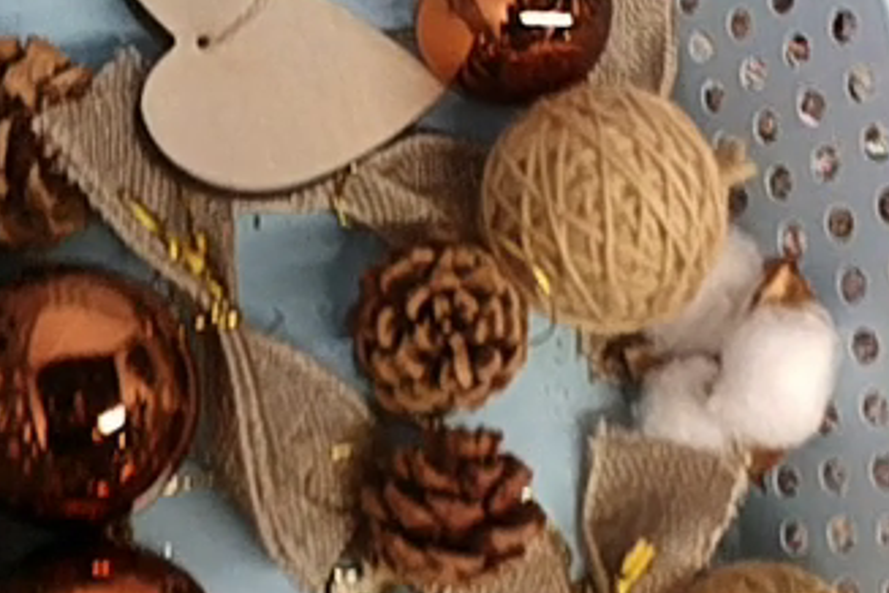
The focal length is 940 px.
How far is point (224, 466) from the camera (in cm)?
17.3
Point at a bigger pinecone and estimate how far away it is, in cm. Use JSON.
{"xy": [444, 344], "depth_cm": 18.2}
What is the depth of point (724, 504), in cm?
19.9
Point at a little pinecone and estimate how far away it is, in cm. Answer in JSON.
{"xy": [449, 507], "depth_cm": 17.2}
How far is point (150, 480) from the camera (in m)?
0.154
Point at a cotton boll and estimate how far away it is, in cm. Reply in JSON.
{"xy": [770, 398], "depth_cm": 19.4}
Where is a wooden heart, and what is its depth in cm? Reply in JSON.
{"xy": [281, 88], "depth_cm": 18.6}
